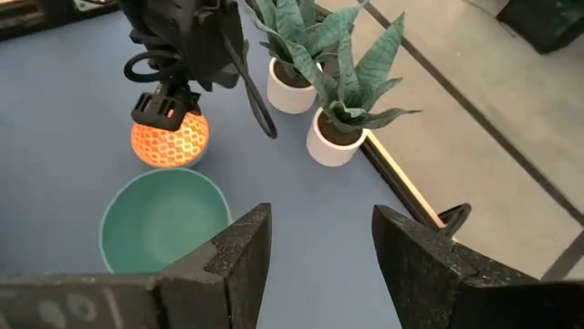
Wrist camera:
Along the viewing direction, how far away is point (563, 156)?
189.8 cm.
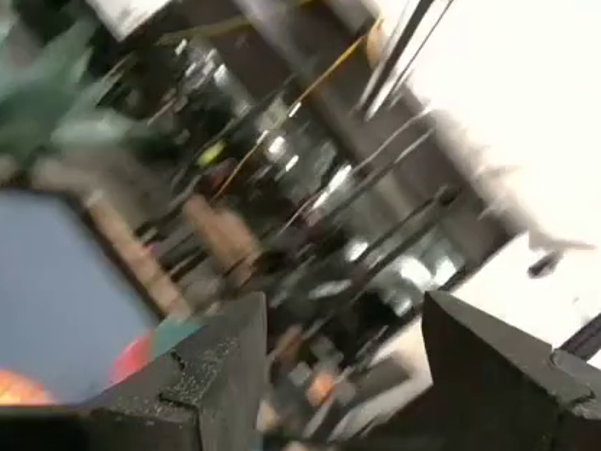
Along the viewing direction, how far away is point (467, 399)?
8.3 cm.
